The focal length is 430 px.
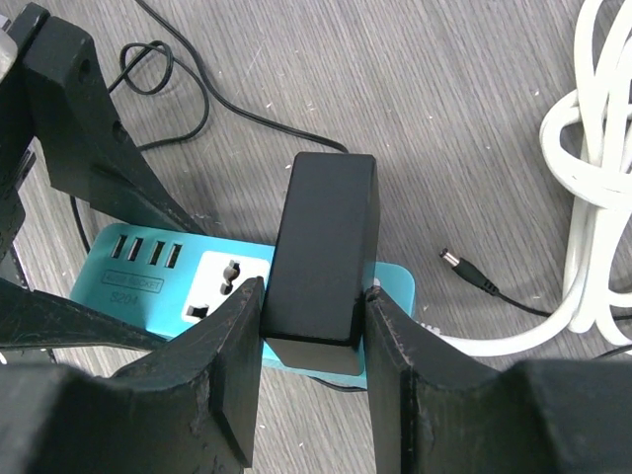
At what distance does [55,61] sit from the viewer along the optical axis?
125 millimetres

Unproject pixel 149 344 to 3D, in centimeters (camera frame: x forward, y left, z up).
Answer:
(18.6, 7.2, -4.7)

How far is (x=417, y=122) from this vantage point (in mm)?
220

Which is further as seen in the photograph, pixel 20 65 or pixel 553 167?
pixel 553 167

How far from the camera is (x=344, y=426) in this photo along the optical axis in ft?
0.753

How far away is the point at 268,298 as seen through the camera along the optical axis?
0.428 feet

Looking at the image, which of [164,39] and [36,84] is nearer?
[36,84]

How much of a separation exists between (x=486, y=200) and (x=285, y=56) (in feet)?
0.425

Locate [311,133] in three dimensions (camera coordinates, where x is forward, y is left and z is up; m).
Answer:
(0.228, 0.002, 0.055)

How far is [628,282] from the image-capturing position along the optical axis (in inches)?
8.19

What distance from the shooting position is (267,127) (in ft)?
0.757

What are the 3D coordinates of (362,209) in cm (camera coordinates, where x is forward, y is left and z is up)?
(13.7, -1.5, 0.9)

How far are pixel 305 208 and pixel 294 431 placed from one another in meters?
0.149

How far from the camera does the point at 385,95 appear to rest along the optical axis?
8.73 inches

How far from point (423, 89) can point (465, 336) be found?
12.9 centimetres

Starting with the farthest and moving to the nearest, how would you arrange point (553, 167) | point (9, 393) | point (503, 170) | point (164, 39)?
point (164, 39)
point (503, 170)
point (553, 167)
point (9, 393)

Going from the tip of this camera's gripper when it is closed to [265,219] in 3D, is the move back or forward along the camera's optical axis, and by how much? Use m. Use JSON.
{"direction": "forward", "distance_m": 0.083}

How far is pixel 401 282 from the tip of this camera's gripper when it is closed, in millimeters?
40

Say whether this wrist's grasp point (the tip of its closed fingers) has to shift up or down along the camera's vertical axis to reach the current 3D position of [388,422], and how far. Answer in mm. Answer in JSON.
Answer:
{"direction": "down", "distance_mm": 21}

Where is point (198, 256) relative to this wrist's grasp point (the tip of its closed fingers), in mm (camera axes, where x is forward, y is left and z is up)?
(47, 53, 11)

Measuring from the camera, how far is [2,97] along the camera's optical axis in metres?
0.121

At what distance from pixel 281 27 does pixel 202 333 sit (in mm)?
187

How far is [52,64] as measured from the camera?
0.124m

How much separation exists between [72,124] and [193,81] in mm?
105

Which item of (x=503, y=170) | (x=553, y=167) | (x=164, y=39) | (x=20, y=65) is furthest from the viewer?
(x=164, y=39)

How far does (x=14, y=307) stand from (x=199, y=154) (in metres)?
0.129
